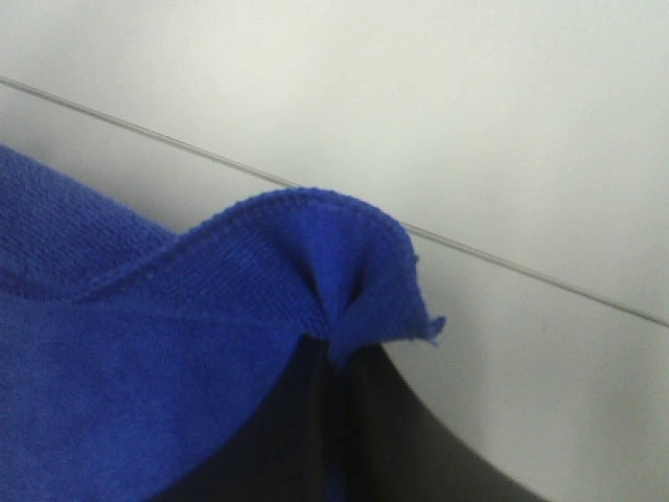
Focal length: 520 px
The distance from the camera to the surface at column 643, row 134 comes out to 236 millimetres.
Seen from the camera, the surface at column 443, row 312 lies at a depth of 217 millimetres.
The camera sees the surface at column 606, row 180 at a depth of 231 millimetres.
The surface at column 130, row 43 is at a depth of 265 millimetres.
